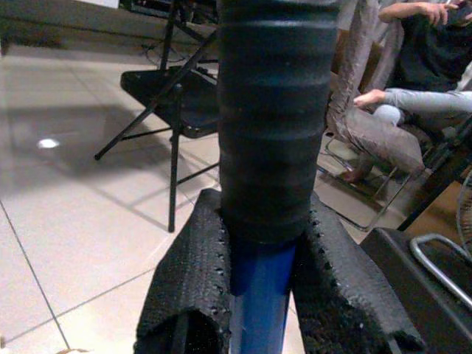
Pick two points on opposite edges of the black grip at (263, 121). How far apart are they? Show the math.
Physical size ≈ 2.2 cm
Edge pixels: (221, 121), (324, 121)
Apparent size = 324 − 221 = 103 px
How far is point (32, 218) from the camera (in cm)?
82.7
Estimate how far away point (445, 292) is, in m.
0.704
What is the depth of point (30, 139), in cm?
106.4
